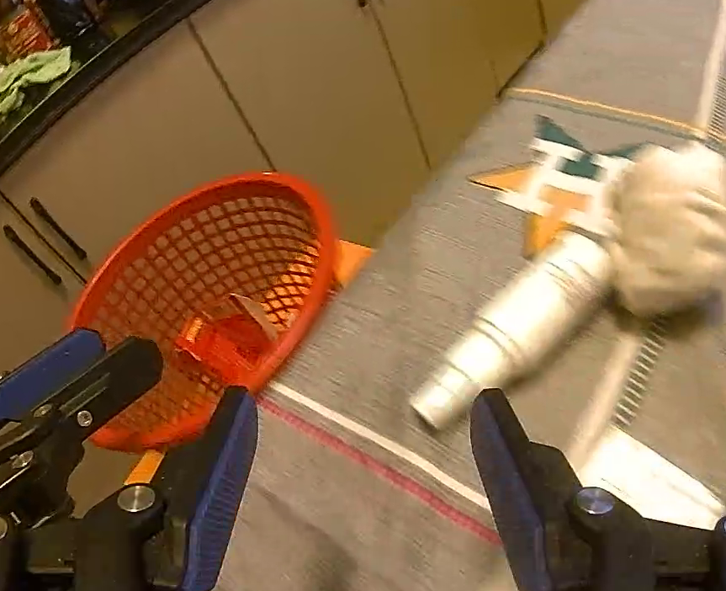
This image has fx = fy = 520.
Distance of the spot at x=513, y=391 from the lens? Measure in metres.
0.202 m.
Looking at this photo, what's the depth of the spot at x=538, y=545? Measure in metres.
0.072 m.
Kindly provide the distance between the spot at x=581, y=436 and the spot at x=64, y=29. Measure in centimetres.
98.0 cm.
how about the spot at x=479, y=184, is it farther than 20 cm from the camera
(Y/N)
Y.
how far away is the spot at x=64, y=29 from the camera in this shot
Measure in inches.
28.5 in.
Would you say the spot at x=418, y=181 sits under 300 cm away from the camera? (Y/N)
Y.
